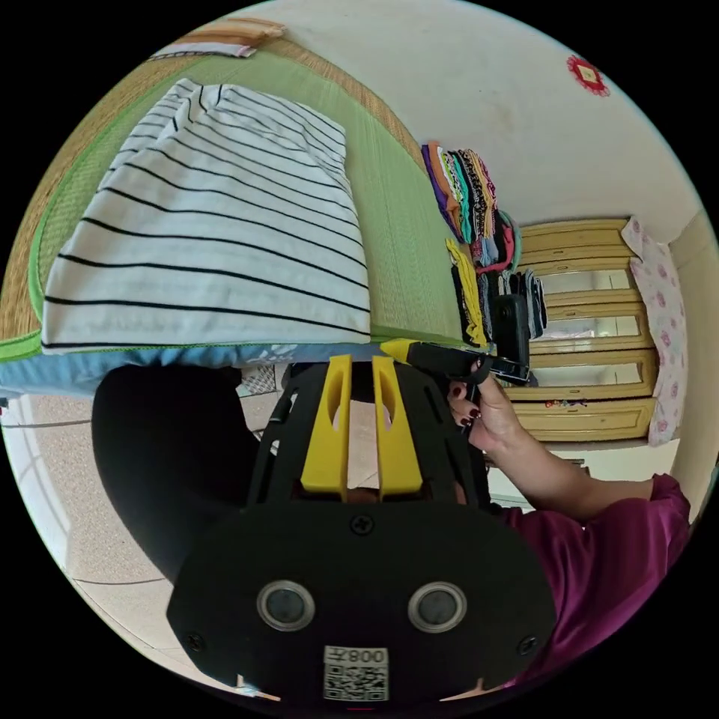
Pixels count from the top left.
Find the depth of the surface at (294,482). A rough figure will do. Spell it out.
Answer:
sixty-two millimetres
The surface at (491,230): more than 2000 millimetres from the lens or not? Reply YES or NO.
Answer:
NO
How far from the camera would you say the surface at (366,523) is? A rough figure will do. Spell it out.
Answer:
forty-eight millimetres
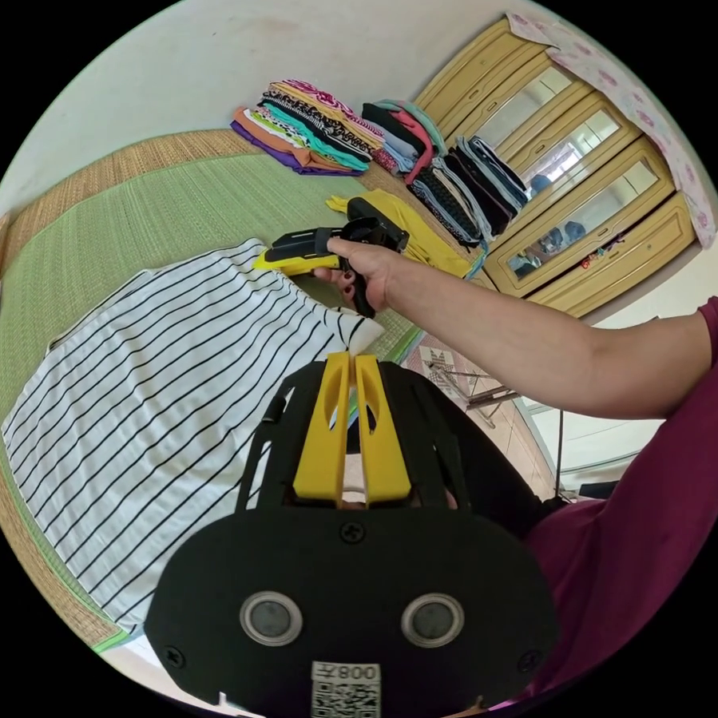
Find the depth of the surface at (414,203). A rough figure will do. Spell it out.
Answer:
one thousand two hundred sixty-two millimetres
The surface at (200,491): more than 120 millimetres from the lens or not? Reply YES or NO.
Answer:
YES
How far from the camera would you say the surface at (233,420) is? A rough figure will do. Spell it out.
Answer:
three hundred twenty-seven millimetres
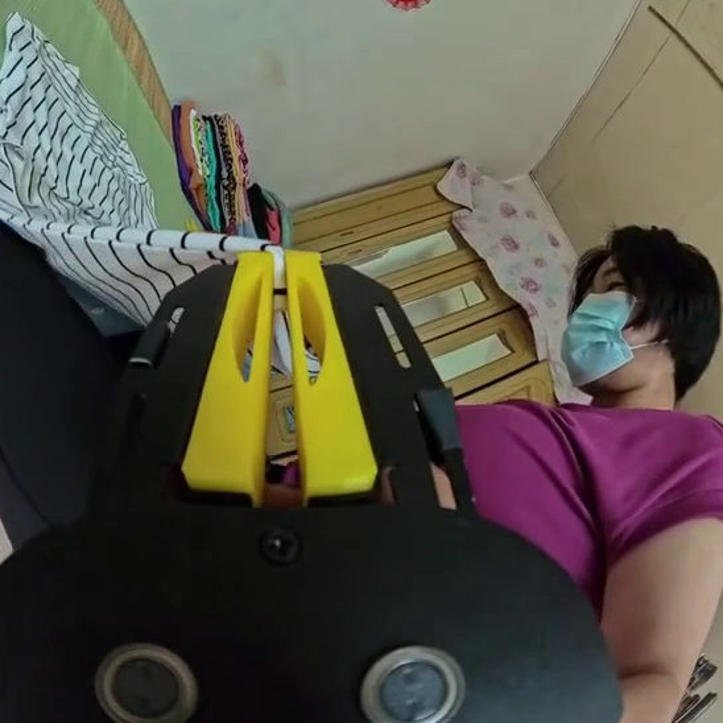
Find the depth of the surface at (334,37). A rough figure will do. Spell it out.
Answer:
one thousand six hundred eleven millimetres
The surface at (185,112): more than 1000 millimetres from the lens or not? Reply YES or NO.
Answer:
YES
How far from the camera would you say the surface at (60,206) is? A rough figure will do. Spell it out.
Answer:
four hundred sixty-nine millimetres
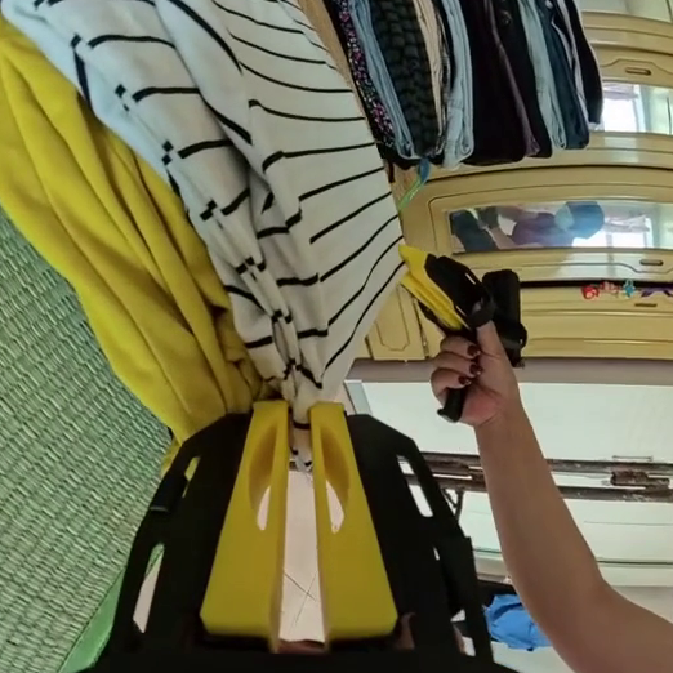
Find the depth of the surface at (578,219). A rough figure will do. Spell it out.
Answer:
one thousand five hundred thirty millimetres
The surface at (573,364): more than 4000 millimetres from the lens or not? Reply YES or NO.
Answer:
NO
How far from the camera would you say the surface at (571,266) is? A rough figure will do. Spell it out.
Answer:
one thousand six hundred ten millimetres
